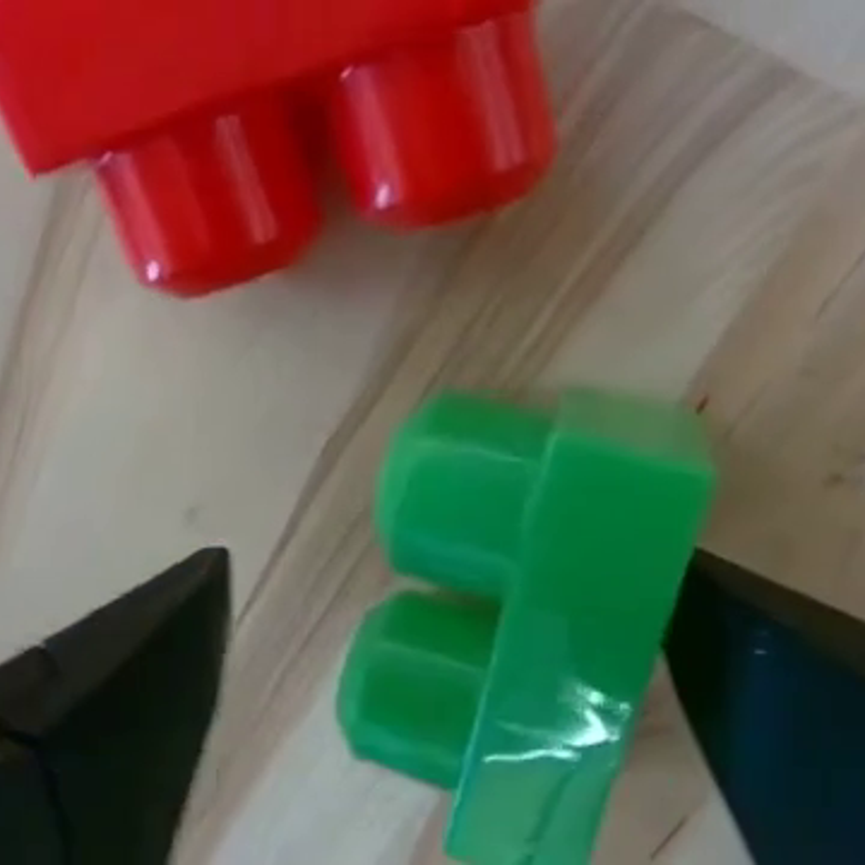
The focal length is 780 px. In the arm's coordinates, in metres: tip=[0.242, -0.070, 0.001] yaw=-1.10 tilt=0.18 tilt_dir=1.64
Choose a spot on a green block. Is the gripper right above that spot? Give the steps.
Green block: pixel (527, 611)
Going straight down, the gripper lands at: (448, 575)
Offset right in the picture ≈ 0.010 m
Offset up in the picture ≈ 0.005 m (measured parallel to the ground, though from here the point appears below the landing spot)
Picture right, in the arm's axes = (cos(yaw), sin(yaw)) = (cos(-1.10), sin(-1.10)) = (0.454, -0.891)
Picture up, in the arm's axes = (-sin(yaw), cos(yaw)) = (0.891, 0.454)
Move = offset right * picture right + offset up * picture up = 0.010 * (0.454, -0.891) + 0.005 * (0.891, 0.454) = (0.009, -0.007) m
Target = tip + move = (0.242, -0.070) + (0.009, -0.007) = (0.251, -0.077) m
Distance to move = sqrt(0.009^2 + (-0.007)^2) = 0.011 m
Lined up (within 0.02 m)? 0.011 < 0.02, so yes
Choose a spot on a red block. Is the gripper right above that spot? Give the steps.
Red block: pixel (263, 99)
Going straight down, the gripper lands at: (448, 575)
Offset right in the picture ≈ -0.021 m
Offset up in the picture ≈ 0.061 m
Picture right, in the arm's axes = (cos(yaw), sin(yaw)) = (cos(-1.10), sin(-1.10)) = (0.454, -0.891)
Picture up, in the arm's axes = (-sin(yaw), cos(yaw)) = (0.891, 0.454)
Move = offset right * picture right + offset up * picture up = -0.021 * (0.454, -0.891) + 0.061 * (0.891, 0.454) = (0.045, 0.046) m
Target = tip + move = (0.242, -0.070) + (0.045, 0.046) = (0.287, -0.024) m
Distance to move = sqrt(0.045^2 + 0.046^2) = 0.064 m
Lined up (within 0.02 m)? 0.064 >= 0.02, so no
